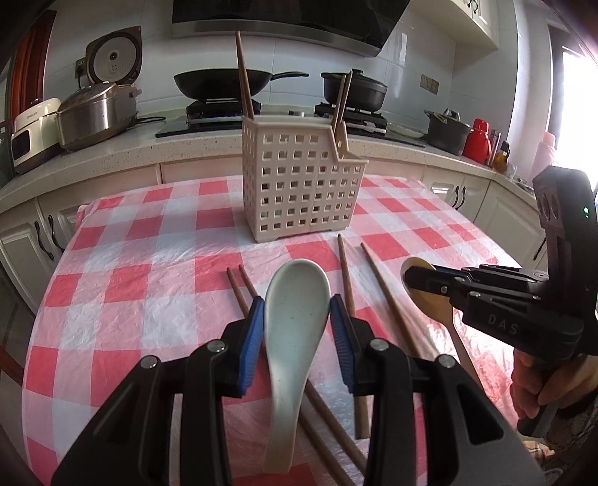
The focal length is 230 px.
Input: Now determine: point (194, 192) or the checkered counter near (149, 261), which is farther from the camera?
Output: My answer is point (194, 192).
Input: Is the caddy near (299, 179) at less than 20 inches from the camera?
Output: yes
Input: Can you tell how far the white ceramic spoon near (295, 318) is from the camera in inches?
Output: About 4.8 inches from the camera.
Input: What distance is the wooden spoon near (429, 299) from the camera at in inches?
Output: Somewhere near 6.5 inches.
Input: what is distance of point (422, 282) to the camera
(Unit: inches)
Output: It's 6.4 inches away.
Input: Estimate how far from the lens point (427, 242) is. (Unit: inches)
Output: It's about 13.4 inches away.
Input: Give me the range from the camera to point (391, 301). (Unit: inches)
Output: Its depth is about 9.1 inches.
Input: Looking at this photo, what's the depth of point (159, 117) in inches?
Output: The depth is 26.7 inches.
